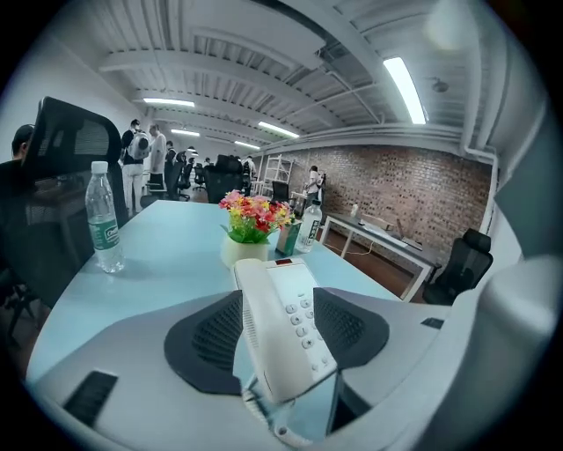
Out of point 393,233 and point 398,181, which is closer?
point 393,233

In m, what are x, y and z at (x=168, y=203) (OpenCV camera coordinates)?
(-0.637, -0.109, 0.613)

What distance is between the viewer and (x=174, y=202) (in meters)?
0.66

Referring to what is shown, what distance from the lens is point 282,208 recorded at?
1.029 ft

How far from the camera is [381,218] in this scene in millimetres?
2421

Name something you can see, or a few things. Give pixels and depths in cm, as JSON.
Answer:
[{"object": "handset", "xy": [263, 325], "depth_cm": 13.7}]

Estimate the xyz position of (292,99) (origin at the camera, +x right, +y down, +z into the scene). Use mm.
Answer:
(230, -2559, 2163)

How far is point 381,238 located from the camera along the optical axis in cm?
102.9

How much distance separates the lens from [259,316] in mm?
145

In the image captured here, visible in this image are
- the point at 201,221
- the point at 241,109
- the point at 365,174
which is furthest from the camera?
the point at 241,109

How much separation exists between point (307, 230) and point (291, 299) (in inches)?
11.29

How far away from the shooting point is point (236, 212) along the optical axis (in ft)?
0.82

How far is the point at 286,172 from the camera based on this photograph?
5.07 meters

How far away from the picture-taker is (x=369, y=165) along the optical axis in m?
2.61

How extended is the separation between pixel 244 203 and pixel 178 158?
6.937 ft

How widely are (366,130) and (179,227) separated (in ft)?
11.41

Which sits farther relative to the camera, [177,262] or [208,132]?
[208,132]

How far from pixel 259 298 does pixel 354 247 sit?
289.2 centimetres
